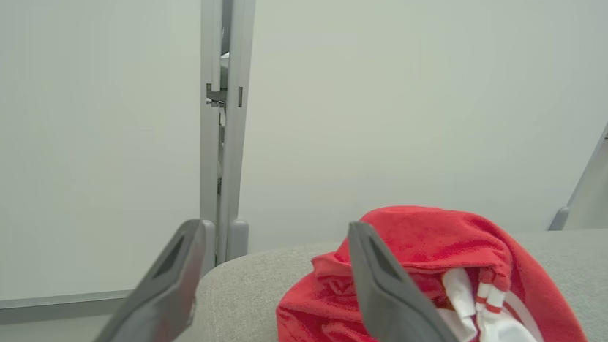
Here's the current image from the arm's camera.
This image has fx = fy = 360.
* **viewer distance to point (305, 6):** 57.9 cm
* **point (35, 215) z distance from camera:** 53.8 cm
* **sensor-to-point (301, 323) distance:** 25.2 cm
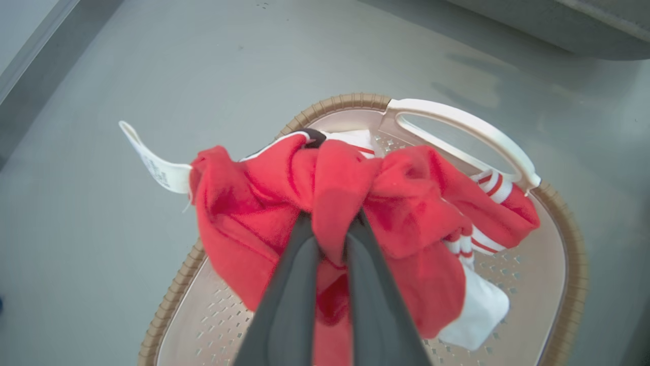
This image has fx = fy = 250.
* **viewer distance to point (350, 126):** 19.0 cm
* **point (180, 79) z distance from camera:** 34.7 cm
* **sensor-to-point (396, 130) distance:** 18.0 cm
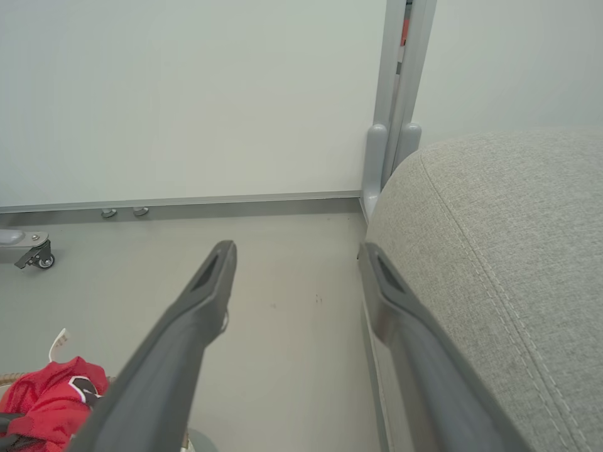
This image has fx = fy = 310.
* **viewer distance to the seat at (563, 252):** 19.1 cm
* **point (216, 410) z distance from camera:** 41.7 cm
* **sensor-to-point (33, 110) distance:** 53.3 cm
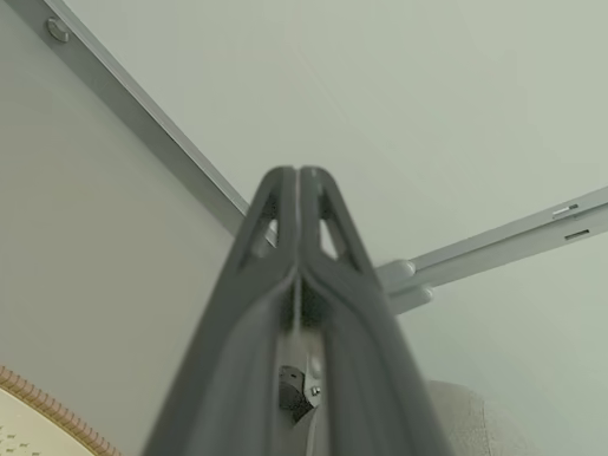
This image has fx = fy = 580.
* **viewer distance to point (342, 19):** 62.9 cm
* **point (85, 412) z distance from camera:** 58.1 cm
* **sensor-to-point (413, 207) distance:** 82.0 cm
